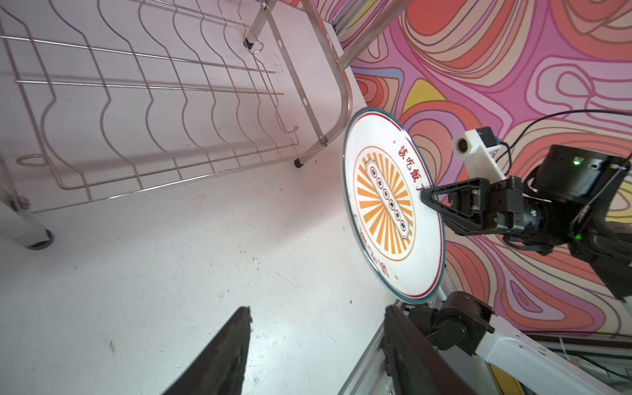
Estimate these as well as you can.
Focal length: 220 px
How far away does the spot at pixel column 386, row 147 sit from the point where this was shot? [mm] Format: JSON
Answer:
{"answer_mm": 276}
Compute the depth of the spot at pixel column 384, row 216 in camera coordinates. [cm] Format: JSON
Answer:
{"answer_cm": 23.7}
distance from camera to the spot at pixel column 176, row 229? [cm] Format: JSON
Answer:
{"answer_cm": 25.1}
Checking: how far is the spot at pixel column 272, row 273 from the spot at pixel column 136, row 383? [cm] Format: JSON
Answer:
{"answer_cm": 15.9}
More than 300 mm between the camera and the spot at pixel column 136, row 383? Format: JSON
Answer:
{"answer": false}
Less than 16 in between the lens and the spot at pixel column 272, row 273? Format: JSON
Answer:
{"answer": true}
